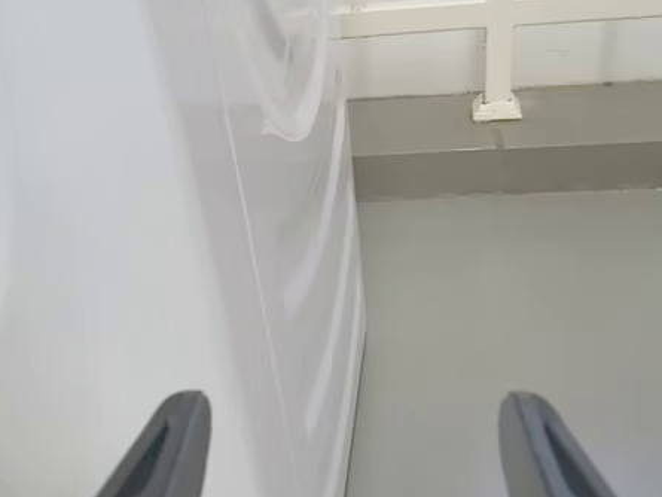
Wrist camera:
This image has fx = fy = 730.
Of the surface at (375, 81) and the surface at (101, 210), the camera is closer to the surface at (101, 210).
The distance between the lens and the surface at (293, 110) is forty-one centimetres.
The vector from the surface at (625, 415) to the surface at (101, 210) has a length of fifty-two centimetres.
Of the surface at (95, 17) and the surface at (333, 348), the one with the larger depth is the surface at (333, 348).
